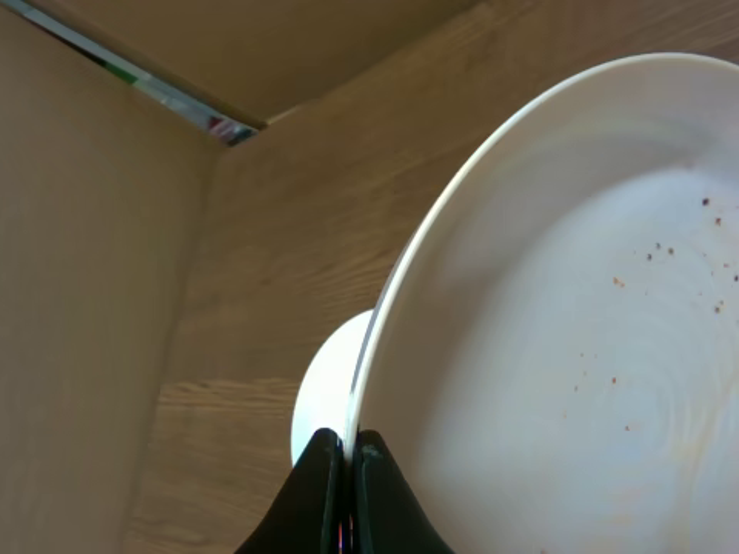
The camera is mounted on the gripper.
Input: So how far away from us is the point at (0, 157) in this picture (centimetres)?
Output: Approximately 60.0 centimetres.
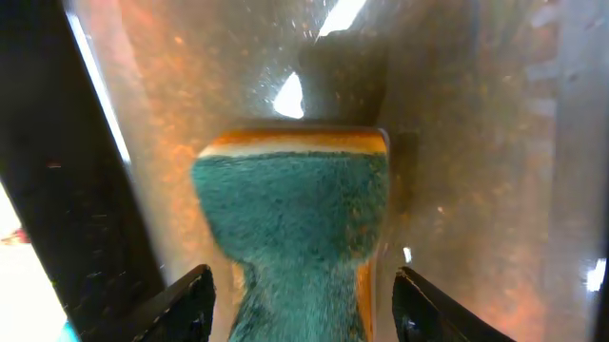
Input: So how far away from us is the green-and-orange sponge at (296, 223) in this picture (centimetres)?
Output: Approximately 8.4 centimetres.
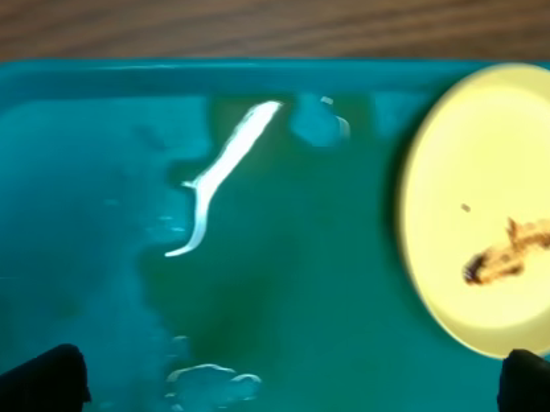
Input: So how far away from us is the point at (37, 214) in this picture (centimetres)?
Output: Approximately 20.7 centimetres.
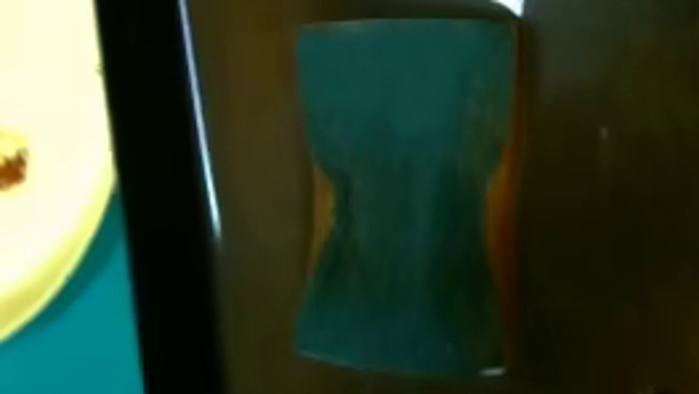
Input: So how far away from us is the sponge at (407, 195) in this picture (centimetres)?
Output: Approximately 21.9 centimetres.
